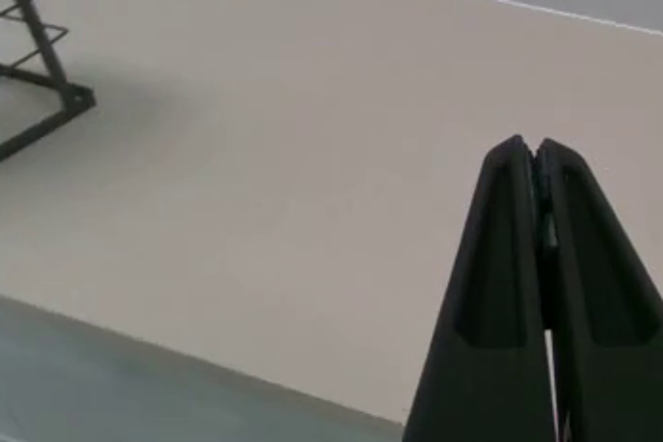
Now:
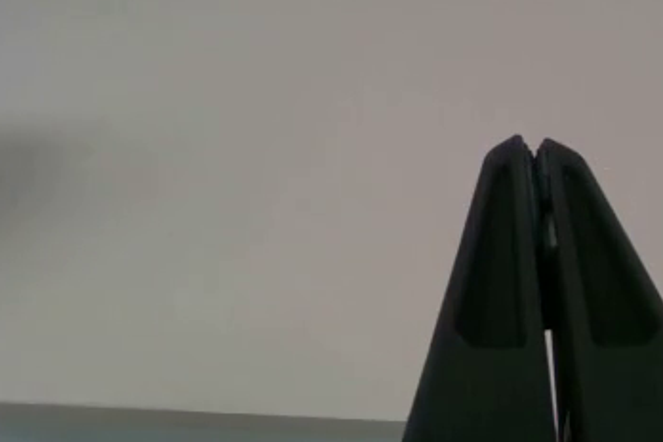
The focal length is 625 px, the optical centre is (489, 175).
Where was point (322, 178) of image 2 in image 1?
[409, 186]
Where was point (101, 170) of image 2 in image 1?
[210, 131]
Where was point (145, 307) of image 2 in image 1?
[225, 269]
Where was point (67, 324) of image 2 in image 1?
[153, 267]
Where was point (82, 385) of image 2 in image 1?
[155, 327]
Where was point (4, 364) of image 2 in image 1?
[92, 290]
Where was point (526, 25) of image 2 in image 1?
[629, 83]
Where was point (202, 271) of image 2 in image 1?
[282, 247]
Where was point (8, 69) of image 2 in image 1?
[147, 21]
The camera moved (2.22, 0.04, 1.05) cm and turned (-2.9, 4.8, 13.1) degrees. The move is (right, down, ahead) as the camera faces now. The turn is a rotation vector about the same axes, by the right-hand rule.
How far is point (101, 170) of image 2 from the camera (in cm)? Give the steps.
Same point in image 1: (210, 131)
Lens distortion: small
Without the rotation = (210, 131) rotated by (2.9, -4.8, -13.1) degrees = (138, 170)
Disparity in x = 138 - 101 = 37 px
Pixels from centre = 138 - 489 = -351 px
Depth = (focal length * move right - pixels from centre * move ahead) / disparity = (625 * 2.22 - (-351) * 1.05) / 37 = (1387.5 - (-368.55)) / 37 = 1756.05 / 37 = 47.5 cm
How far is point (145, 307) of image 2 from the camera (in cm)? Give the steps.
Same point in image 1: (225, 269)
Lens distortion: small
Without the rotation = (225, 269) rotated by (2.9, -4.8, -13.1) degrees = (190, 305)
Disparity in x = 190 - 145 = 45 px
Pixels from centre = 190 - 489 = -299 px
Depth = (focal length * move right - pixels from centre * move ahead) / disparity = (625 * 2.22 - (-299) * 1.05) / 45 = (1387.5 - (-313.95)) / 45 = 1701.45 / 45 = 37.8 cm
